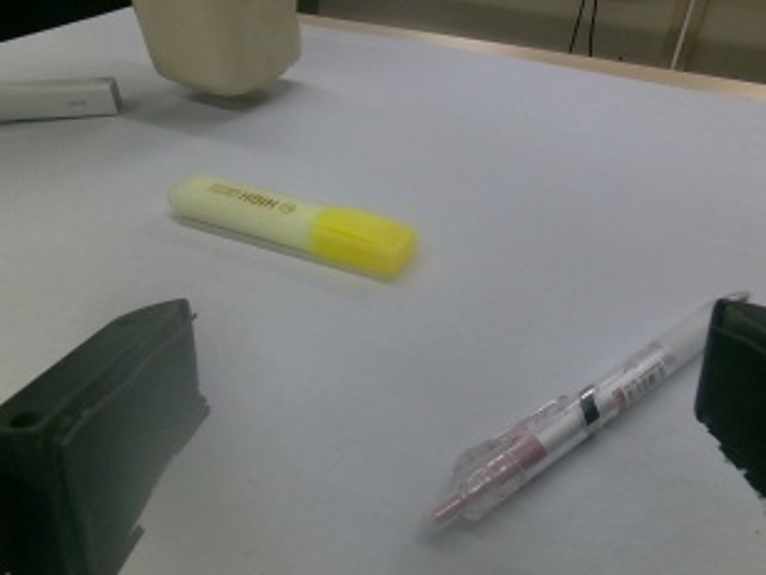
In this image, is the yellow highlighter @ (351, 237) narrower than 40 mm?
Yes
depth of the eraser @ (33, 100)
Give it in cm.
Roughly 33.9 cm
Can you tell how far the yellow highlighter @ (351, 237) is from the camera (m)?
Roughly 0.221 m
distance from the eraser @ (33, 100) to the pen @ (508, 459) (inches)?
Roughly 14.3 in
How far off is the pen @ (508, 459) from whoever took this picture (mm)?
Roughly 149 mm
